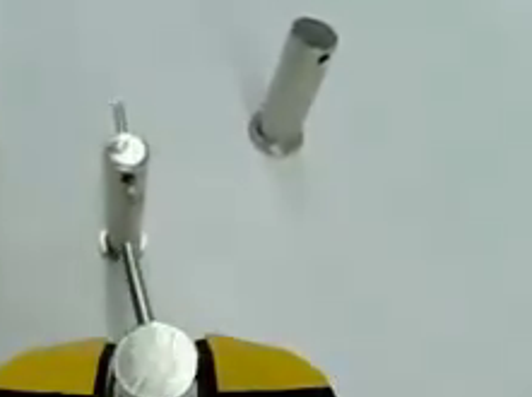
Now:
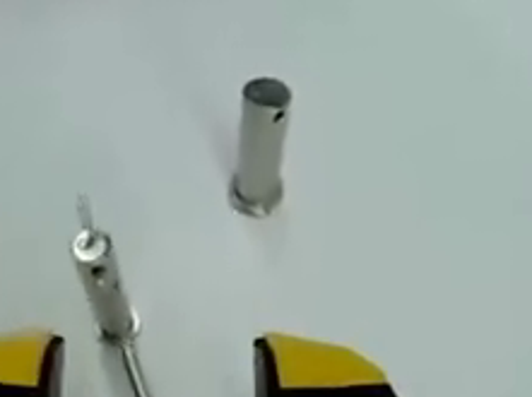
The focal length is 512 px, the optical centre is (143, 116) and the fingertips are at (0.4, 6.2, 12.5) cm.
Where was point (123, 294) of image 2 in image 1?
[142, 207]
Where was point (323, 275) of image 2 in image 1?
[333, 227]
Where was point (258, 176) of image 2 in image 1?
[284, 117]
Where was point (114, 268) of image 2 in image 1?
[143, 178]
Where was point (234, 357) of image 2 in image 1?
[235, 292]
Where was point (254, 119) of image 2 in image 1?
[297, 57]
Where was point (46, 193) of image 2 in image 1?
[66, 97]
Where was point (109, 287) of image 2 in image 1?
[136, 197]
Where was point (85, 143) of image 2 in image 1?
[111, 54]
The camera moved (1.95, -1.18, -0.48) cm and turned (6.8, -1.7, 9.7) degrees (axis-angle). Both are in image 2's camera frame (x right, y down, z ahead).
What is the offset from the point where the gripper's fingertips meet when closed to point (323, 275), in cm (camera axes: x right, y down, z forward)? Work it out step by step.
Match in image 1: (333, 227)
Lens distortion: noticeable, but triangulation still works here
Corrected for the turn = (333, 227) rotated by (-6.8, 1.7, -9.7) degrees = (378, 257)
Parallax in x = 378 - 323 = 55 px
Pixels from centre = 378 - 143 = 235 px
Depth = (focal length * move right - pixels from centre * move ahead) / parallax = (512 * 1.95 - 235 * (-0.48)) / 55 = (998.4 - (-112.8)) / 55 = 1111.2 / 55 = 20.2 cm
Right of the camera: about 7.7 cm
Down from the camera: about 6.8 cm
Offset = (right, down, depth) - fingertips = (7.7, 6.8, 20.2) - (0.4, 6.2, 12.5) = (7.3, 0.6, 7.7) cm
Would the fingertips close on that exact spot? no
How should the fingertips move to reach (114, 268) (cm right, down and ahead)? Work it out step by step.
Match in image 1: (143, 178)
Lens distortion: small
Corrected for the turn = (143, 178) rotated by (-6.8, 1.7, -9.7) degrees = (174, 238)
Parallax in x = 174 - 114 = 60 px
Pixels from centre = 174 - 143 = 31 px
Depth = (focal length * move right - pixels from centre * move ahead) / parallax = (512 * 1.95 - 31 * (-0.48)) / 60 = (998.4 - (-14.88)) / 60 = 1013.28 / 60 = 16.9 cm
Right of the camera: about -1.0 cm
Down from the camera: about 5.2 cm
Offset = (right, down, depth) - fingertips = (-1.0, 5.2, 16.9) - (0.4, 6.2, 12.5) = (-1.4, -1.0, 4.4) cm
Would the fingertips close on that exact spot? no
